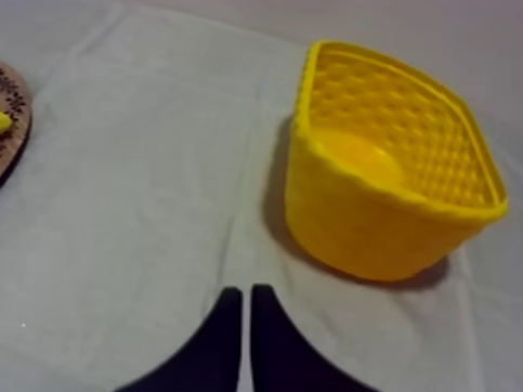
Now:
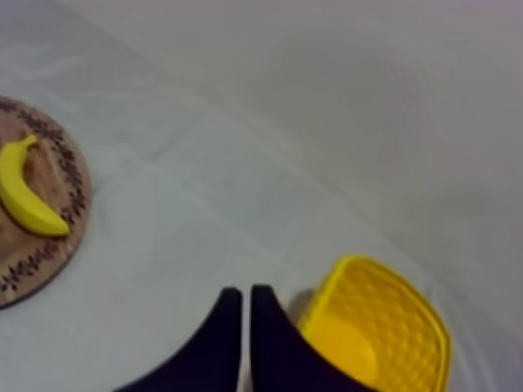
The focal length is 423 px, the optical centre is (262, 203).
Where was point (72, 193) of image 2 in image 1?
[8, 98]
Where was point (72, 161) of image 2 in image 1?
[2, 75]
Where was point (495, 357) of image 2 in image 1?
[516, 154]
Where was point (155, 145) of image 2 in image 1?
[86, 48]
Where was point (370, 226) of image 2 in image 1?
hidden
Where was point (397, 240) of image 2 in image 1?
hidden
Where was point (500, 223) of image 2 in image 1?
[462, 17]
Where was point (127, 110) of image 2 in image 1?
[49, 32]
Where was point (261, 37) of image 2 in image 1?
out of view
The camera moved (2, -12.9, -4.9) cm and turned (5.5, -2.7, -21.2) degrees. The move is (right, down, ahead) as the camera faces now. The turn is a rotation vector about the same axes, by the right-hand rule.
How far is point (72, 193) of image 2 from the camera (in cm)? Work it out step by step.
Same point in image 1: (8, 98)
Lens distortion: too large to triangulate
Depth ≈ 39.6 cm
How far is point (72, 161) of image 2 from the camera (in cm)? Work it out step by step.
Same point in image 1: (2, 75)
Lens distortion: too large to triangulate
Depth ≈ 41.6 cm
